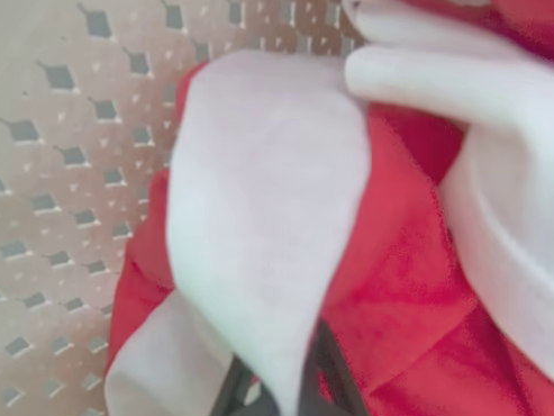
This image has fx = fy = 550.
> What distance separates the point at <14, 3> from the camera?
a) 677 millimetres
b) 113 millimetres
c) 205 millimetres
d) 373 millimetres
b)
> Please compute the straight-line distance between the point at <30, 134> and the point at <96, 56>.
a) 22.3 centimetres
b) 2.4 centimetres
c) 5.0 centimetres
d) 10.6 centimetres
b)
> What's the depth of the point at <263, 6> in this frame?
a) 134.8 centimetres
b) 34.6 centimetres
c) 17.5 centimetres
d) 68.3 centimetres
c)
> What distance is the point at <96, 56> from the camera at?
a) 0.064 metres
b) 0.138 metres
b)
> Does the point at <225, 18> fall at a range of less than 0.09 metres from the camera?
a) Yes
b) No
b)
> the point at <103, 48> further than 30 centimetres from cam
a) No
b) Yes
a)
